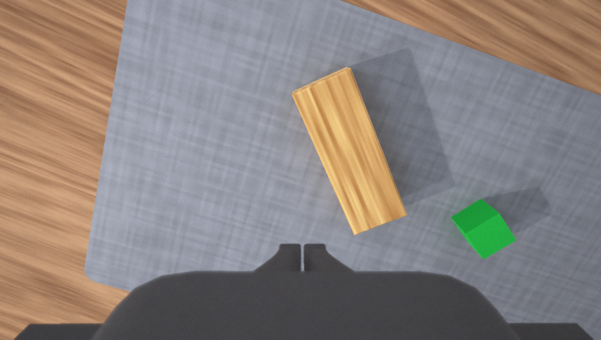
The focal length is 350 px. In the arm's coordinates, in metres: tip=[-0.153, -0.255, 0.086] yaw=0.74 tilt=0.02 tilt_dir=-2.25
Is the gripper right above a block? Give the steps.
Block: pixel (349, 150)
Going straight down, the gripper lands at: (303, 156)
Error right in the image ≈ 0.028 m
Error up in the image ≈ 0.012 m
Image right, in the arm's axes = (cos(yaw), sin(yaw)) = (cos(0.74), sin(0.74)) = (0.738, 0.674)
Image up, in the arm's axes = (-sin(yaw), cos(yaw)) = (-0.674, 0.738)
Move = error right × image right + error up × image up = 0.028 × (0.738, 0.674) + 0.012 × (-0.674, 0.738) = (0.013, 0.028) m
Target = tip + move = (-0.153, -0.255) + (0.013, 0.028) = (-0.140, -0.227) m
Length of the move = √(0.013² + 0.028²) = 0.031 m
Lined up (within 0.02 m)? 0.031 ≥ 0.02, so no
